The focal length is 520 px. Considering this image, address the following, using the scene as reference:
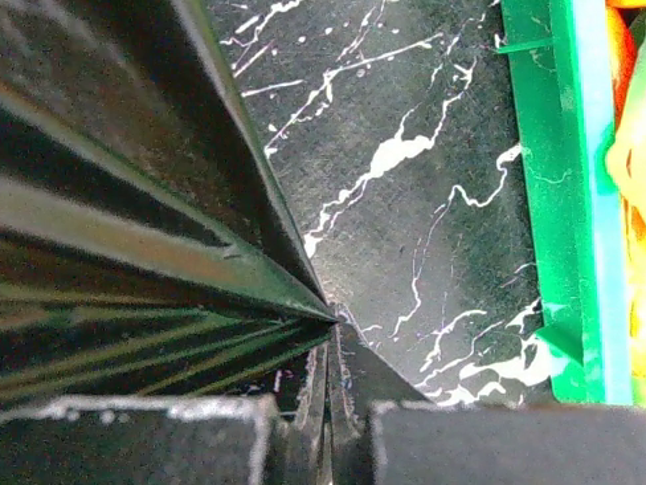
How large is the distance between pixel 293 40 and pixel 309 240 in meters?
0.077

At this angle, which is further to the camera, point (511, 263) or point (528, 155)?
point (511, 263)

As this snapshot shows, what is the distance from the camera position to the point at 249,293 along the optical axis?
17.9cm

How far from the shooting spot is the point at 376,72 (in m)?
0.202

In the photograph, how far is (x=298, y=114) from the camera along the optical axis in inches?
7.88

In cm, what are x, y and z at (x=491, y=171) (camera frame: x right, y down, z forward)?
(7.3, -3.1, 22.2)

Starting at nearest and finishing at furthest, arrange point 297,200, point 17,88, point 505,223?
point 17,88 → point 297,200 → point 505,223

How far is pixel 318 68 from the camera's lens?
0.647 feet

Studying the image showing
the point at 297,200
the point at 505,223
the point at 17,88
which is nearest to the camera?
the point at 17,88

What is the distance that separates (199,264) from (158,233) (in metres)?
0.017

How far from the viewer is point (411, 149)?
0.213 metres

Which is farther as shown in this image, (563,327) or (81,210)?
(563,327)

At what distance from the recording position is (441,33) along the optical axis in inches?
7.99

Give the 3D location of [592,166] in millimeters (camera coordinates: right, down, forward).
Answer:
(84, -24, 160)

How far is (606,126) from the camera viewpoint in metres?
0.157

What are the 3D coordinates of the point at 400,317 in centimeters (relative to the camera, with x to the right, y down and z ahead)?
(3.5, 3.3, 23.1)

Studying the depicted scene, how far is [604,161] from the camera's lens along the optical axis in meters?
0.160

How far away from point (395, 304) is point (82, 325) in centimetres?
12.5

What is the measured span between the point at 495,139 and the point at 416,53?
5.1 centimetres

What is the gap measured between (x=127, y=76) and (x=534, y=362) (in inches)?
8.67

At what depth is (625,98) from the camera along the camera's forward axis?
6.45 inches

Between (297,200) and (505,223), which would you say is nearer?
(297,200)

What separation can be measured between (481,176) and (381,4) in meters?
0.081
